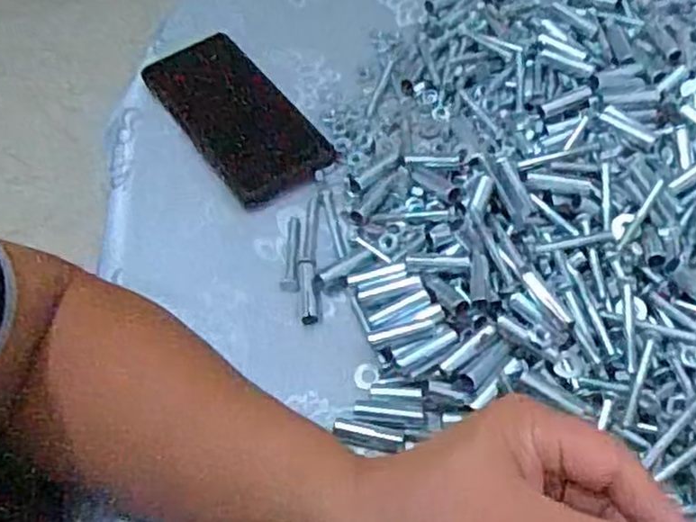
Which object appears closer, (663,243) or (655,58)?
(663,243)

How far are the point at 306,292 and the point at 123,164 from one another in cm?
17.4

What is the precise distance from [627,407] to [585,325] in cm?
5.2

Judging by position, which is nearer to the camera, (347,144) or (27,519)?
(27,519)

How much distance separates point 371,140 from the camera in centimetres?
51.4

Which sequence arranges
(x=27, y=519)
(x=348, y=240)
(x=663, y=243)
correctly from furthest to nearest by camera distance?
(x=348, y=240), (x=663, y=243), (x=27, y=519)

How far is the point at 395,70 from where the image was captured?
0.55 m

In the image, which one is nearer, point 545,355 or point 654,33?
point 545,355

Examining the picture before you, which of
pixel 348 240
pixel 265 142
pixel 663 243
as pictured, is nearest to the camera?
pixel 663 243

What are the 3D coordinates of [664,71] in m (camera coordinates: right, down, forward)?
(0.226, -0.135, 0.506)

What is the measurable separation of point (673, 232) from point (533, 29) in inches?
7.96

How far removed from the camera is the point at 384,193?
48.6 cm

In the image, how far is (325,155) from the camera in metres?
0.51

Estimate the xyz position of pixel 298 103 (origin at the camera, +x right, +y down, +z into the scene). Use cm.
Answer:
(-3.7, -11.7, 53.9)

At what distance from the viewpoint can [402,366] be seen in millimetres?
415

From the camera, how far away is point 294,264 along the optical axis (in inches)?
18.04

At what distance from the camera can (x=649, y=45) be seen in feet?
1.72

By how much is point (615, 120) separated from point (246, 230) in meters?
0.26

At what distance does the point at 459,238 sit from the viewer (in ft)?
1.45

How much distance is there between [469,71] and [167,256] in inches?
10.08

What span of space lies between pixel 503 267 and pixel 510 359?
0.06 m

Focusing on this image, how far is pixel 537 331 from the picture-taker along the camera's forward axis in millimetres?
399

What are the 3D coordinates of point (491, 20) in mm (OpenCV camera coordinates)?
(112, -189, 563)
